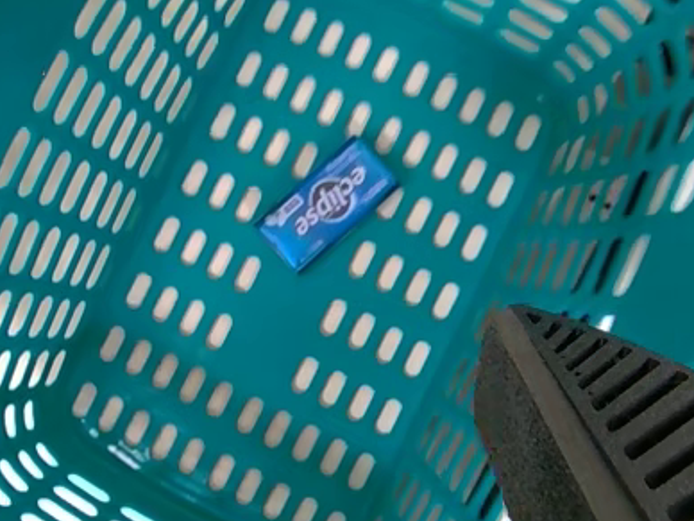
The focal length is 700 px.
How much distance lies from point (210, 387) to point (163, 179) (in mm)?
125

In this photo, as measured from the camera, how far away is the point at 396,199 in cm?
41.4

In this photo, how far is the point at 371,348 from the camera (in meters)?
0.411

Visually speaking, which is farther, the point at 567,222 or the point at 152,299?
the point at 152,299

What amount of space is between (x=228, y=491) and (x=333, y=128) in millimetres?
222

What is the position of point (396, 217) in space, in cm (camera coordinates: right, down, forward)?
(2.8, -2.5, 41.5)

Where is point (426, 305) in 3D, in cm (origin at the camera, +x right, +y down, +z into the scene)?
(4.5, 2.6, 41.4)

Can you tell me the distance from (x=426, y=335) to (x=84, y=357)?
202mm

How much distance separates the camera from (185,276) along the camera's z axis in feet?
1.335

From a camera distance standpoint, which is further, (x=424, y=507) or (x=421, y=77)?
(x=421, y=77)

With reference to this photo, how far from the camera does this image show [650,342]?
0.781ft

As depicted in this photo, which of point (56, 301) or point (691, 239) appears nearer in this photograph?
point (691, 239)

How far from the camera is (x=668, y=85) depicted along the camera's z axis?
0.304 meters

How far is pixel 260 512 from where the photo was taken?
40.1cm

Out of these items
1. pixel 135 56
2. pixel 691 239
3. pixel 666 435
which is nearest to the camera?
pixel 666 435

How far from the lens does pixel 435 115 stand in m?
0.419

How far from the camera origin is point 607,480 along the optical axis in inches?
3.24

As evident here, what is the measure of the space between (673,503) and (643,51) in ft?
0.948

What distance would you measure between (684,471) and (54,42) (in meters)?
0.253

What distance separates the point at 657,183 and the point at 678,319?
72 millimetres

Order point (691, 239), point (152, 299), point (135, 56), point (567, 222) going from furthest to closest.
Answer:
point (152, 299) → point (567, 222) → point (135, 56) → point (691, 239)

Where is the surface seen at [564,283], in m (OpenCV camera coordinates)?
(0.096, 0.010, 0.321)

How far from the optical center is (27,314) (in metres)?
0.327
